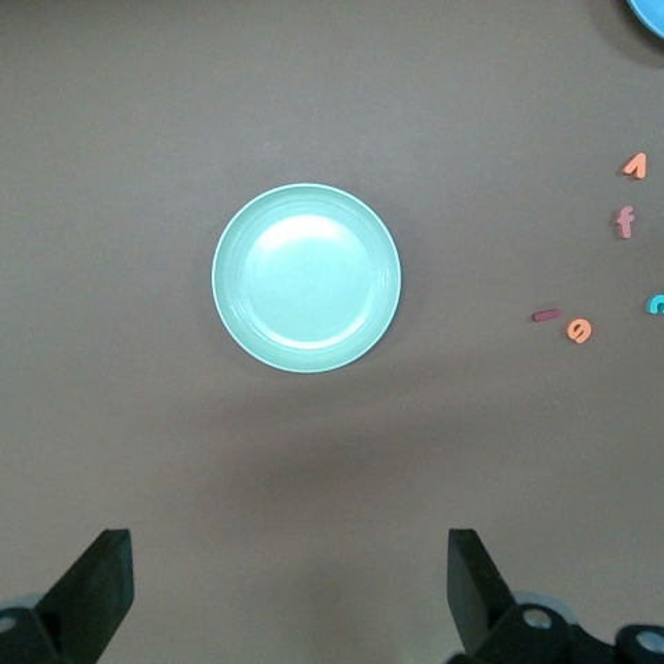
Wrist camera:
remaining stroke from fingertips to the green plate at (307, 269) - 42.5 cm
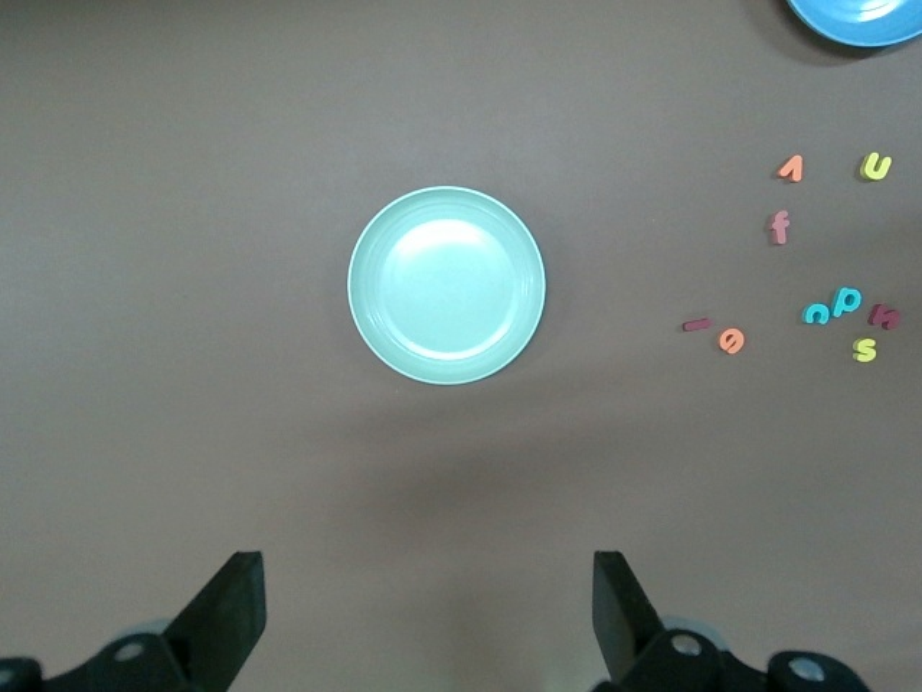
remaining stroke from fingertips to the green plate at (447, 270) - 42.2 cm
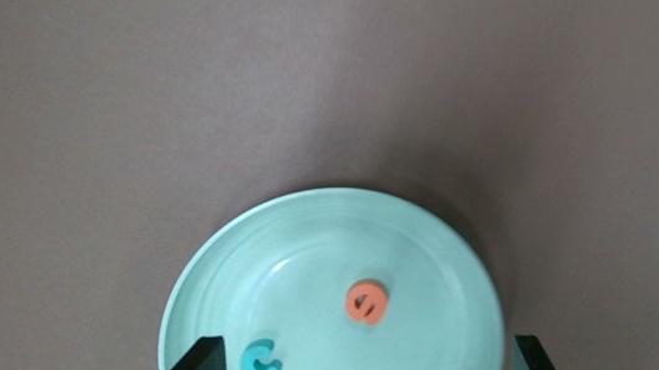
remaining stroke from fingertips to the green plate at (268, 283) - 12.6 cm
